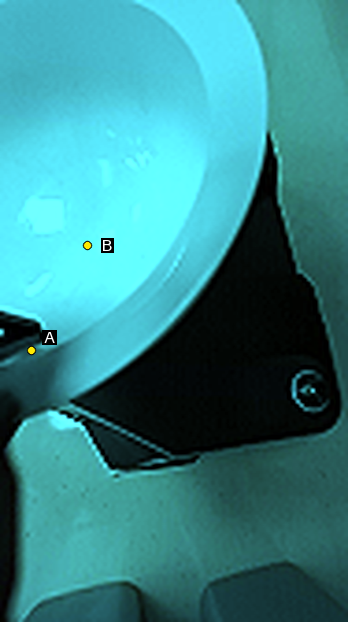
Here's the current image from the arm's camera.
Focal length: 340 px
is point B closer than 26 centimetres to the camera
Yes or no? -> Yes
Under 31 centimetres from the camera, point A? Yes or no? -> Yes
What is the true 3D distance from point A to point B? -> About 6.4 centimetres
